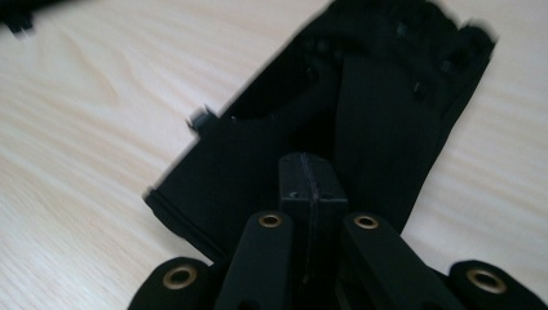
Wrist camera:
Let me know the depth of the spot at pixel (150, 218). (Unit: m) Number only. 0.121
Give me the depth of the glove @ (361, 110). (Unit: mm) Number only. 113
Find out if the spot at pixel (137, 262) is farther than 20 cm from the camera no
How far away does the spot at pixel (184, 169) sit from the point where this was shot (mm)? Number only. 96
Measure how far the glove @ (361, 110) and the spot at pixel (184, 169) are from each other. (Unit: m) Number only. 0.072
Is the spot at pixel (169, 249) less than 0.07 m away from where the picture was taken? no
